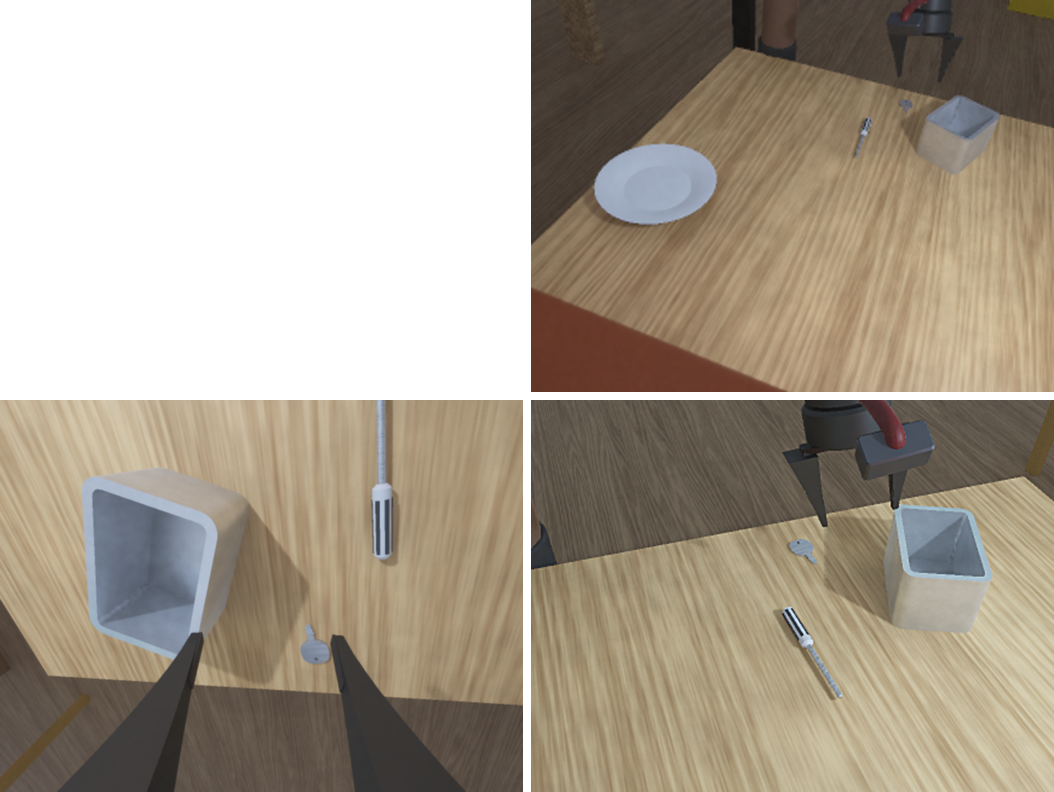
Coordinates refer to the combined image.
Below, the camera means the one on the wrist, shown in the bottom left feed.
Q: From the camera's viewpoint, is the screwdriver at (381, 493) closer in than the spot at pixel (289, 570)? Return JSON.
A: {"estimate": true}
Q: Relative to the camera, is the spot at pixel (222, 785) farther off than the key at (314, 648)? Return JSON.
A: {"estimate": true}
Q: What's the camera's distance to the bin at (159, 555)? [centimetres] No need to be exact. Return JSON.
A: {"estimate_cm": 26}
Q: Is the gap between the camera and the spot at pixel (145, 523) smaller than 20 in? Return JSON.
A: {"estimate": true}
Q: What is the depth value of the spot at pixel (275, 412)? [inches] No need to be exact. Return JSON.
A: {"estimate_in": 8}
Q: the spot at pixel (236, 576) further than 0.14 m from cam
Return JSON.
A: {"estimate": true}
